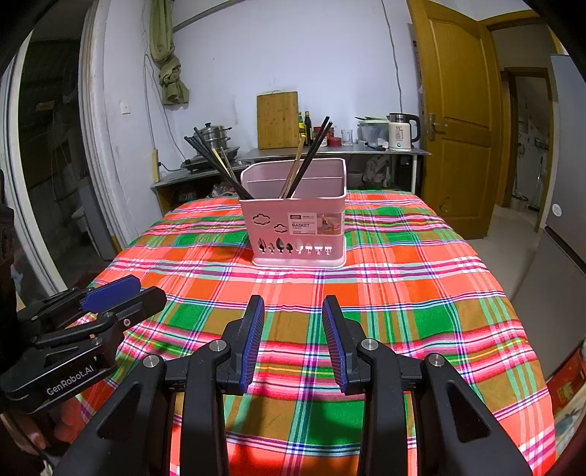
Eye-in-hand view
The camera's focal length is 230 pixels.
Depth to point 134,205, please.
1.177 m
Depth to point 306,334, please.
0.229 m
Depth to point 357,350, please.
0.073 m
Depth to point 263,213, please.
0.301 m
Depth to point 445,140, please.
1.132 m
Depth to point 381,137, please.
1.315 m
